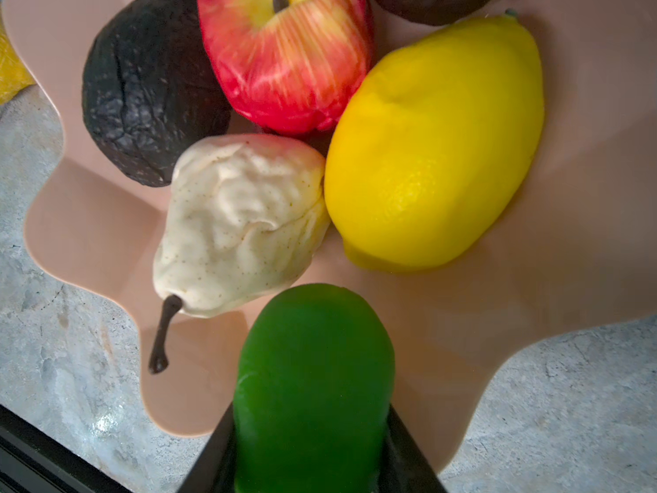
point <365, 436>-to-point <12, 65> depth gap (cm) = 10.0
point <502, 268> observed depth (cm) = 11.3
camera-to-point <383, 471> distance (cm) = 8.3
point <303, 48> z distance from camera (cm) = 9.2
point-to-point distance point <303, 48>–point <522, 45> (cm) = 6.3
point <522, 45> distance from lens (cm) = 8.8
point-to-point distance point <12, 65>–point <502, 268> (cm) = 29.1
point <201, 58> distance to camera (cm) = 11.5
